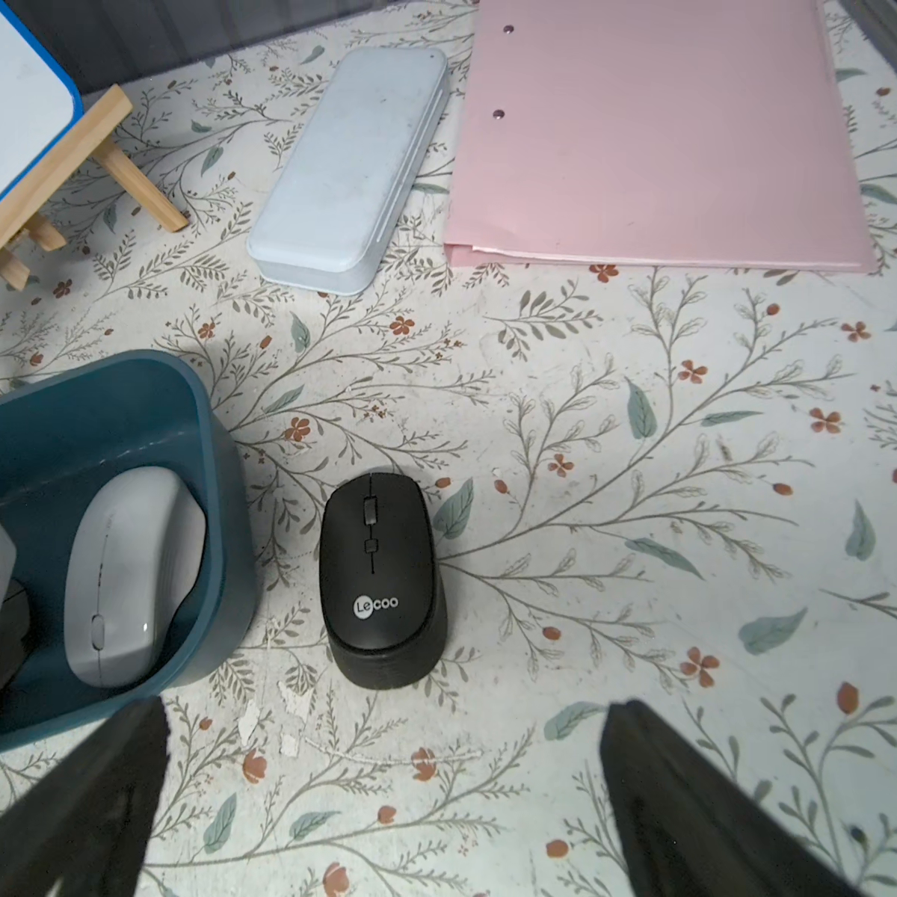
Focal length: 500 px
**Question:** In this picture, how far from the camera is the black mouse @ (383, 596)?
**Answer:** Approx. 23.0 centimeters.

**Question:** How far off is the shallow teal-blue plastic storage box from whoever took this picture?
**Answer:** Approx. 30.5 centimeters.

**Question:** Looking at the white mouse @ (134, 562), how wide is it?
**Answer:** Approx. 6.1 centimeters.

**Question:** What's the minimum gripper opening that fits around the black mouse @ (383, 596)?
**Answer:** Approx. 5.7 centimeters.

